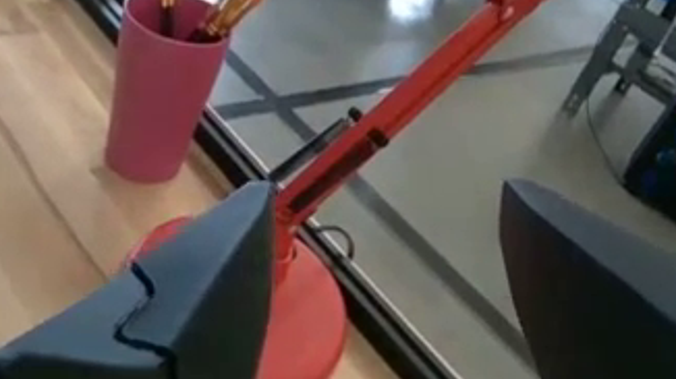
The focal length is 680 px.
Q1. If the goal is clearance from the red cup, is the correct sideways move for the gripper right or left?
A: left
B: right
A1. B

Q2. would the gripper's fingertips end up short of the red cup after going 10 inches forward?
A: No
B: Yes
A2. B

